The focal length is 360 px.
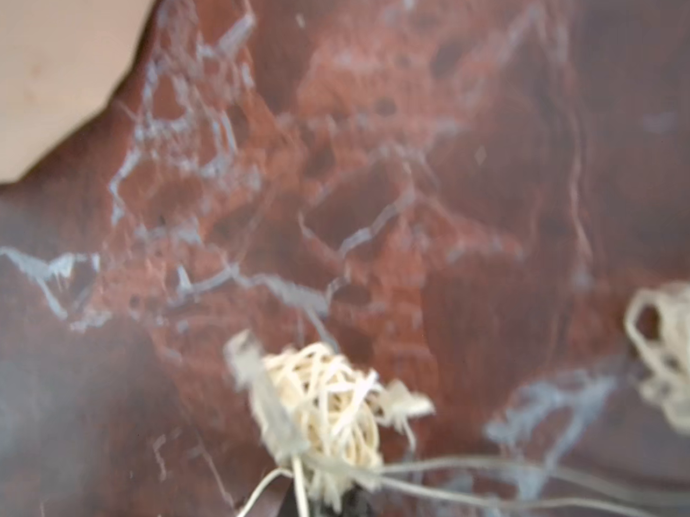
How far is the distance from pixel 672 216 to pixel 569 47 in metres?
0.04

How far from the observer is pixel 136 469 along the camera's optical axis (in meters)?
0.10

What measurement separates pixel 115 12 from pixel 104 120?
0.095ft

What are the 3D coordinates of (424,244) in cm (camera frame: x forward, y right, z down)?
(9.0, 1.9, -0.3)

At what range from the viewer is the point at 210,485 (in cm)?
10.0

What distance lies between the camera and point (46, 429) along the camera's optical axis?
0.357 feet

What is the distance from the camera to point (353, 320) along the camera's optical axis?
93mm

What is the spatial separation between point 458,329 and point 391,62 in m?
0.06

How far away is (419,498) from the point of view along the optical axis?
9.1 centimetres

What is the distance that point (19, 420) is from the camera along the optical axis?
111 mm

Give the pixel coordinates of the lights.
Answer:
(323, 405)

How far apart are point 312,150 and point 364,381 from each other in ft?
0.19

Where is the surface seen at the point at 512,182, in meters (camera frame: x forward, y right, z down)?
(0.087, 0.038, -0.016)

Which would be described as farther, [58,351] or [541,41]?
[58,351]

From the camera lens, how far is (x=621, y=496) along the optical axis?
8.4cm

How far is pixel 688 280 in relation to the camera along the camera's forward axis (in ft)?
0.27
